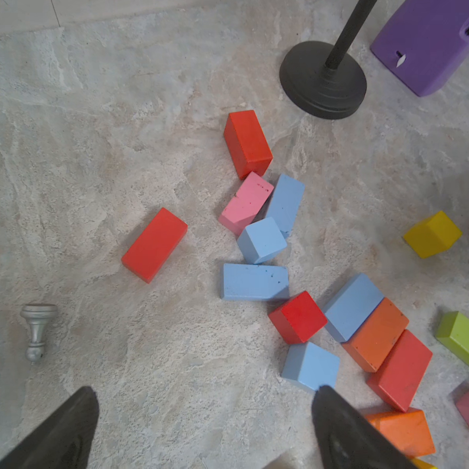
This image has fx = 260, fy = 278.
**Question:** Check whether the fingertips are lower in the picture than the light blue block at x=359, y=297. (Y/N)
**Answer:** Y.

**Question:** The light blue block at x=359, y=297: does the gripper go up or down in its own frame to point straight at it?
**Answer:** down

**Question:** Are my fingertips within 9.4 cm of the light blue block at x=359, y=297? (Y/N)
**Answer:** N.

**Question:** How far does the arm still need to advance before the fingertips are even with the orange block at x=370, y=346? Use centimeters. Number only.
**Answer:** 10.0

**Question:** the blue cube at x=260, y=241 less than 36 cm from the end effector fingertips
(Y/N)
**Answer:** Y.

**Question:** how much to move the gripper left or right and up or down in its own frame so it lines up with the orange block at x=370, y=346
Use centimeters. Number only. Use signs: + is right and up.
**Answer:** [13.9, -8.4]

